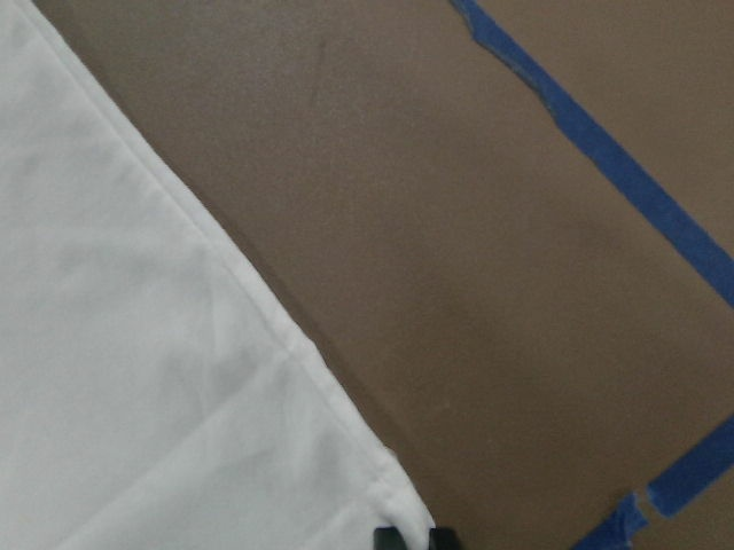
what depth is the spot at pixel (103, 509) at
(in meters)
Answer:
0.164 m
what depth is the spot at pixel (570, 330) at
(in meters)
Answer:
0.159 m
what depth is the spot at pixel (117, 154) at
(in meters)
Answer:
0.184 m
what depth is the spot at pixel (4, 330) at
(in meters)
Answer:
0.179 m
what depth is the spot at pixel (246, 170) at
(in meters)
Answer:
0.181 m
what depth is the spot at pixel (52, 348) at
(in meters)
Answer:
0.176 m
